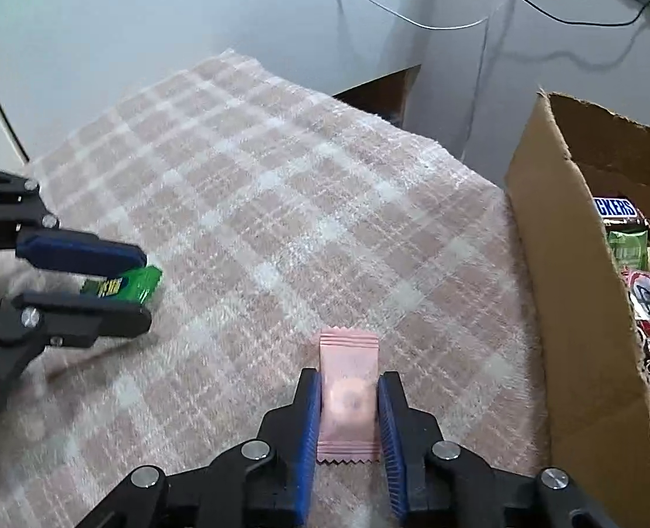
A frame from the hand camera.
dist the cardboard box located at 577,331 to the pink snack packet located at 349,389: 8 centimeters
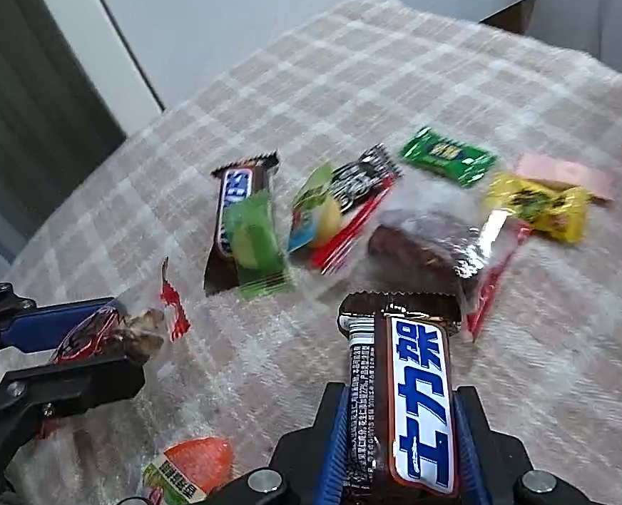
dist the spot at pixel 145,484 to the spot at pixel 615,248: 23 centimeters
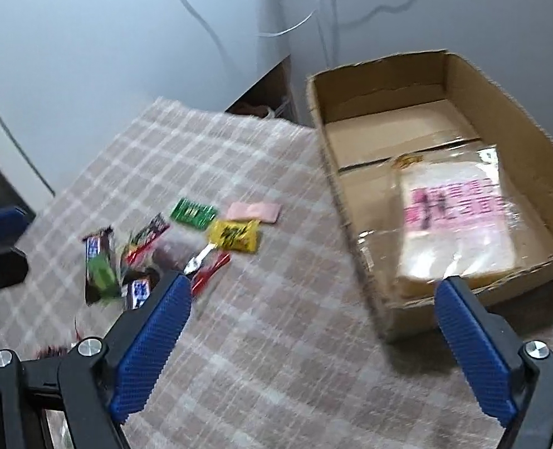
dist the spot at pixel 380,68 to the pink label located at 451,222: 20 centimeters
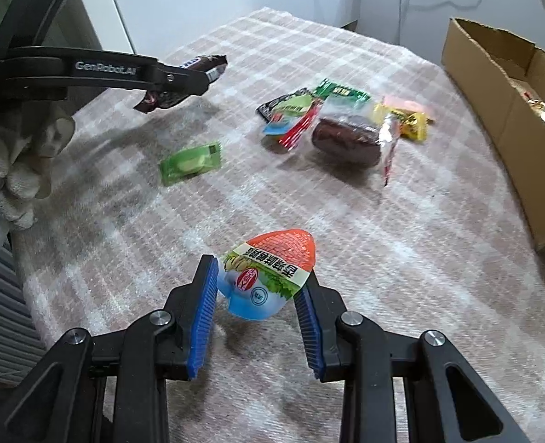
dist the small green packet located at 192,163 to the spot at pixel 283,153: 6 centimeters
